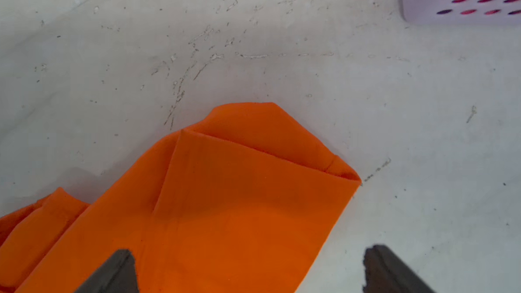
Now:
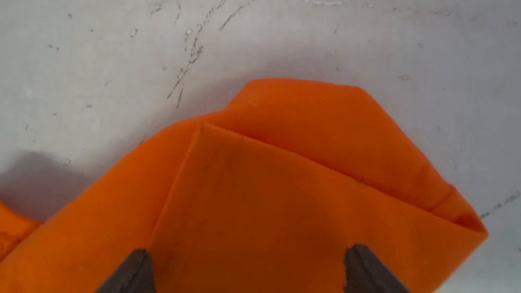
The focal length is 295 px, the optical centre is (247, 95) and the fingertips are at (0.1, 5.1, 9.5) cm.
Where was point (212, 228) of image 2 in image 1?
[191, 189]
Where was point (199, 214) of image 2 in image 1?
[183, 181]
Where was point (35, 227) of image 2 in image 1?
[86, 206]
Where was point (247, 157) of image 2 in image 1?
[210, 148]
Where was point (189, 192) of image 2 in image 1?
[176, 168]
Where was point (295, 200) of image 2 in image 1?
[237, 168]
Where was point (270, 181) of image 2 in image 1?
[222, 158]
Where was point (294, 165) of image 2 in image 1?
[235, 148]
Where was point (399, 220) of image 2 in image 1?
[305, 178]
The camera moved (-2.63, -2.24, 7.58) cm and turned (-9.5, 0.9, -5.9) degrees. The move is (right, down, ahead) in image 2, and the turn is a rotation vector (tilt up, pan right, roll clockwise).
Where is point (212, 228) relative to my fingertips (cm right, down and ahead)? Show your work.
Match in image 1: (191, 189)
Lens distortion: small
Corrected for the turn = (191, 189) rotated by (9.5, -0.9, 5.9) degrees = (182, 131)
Parallax in y = 131 - 228 = -97 px
Pixels from centre = 131 - 95 = 36 px
Depth = (focal length · move down - pixels from centre · move ahead) / parallax = (295 · (-2.24) - 36 · 7.58) / (-97) = (-660.8 - 272.88) / (-97) = -933.68 / (-97) = 9.6 cm
Right of the camera ≈ -1.2 cm
Down from the camera ≈ 4.1 cm
Offset = (right, down, depth) - fingertips = (-1.2, 4.1, 9.6) - (0.1, 5.1, 9.5) = (-1.3, -1.0, 0.1) cm
Is that point where the fingertips would close? maybe
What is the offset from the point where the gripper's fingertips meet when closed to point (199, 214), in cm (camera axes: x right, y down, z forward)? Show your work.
Match in image 1: (183, 181)
Lens distortion: small
Corrected for the turn = (183, 181) rotated by (9.5, -0.9, 5.9) degrees = (174, 123)
Parallax in y = 123 - 214 = -91 px
Pixels from centre = 123 - 95 = 28 px
Depth = (focal length · move down - pixels from centre · move ahead) / parallax = (295 · (-2.24) - 28 · 7.58) / (-91) = (-660.8 - 212.24) / (-91) = -873.04 / (-91) = 9.6 cm
Right of the camera ≈ -1.6 cm
Down from the camera ≈ 3.6 cm
Offset = (right, down, depth) - fingertips = (-1.6, 3.6, 9.6) - (0.1, 5.1, 9.5) = (-1.7, -1.5, 0.1) cm
Is that point where the fingertips would close? maybe
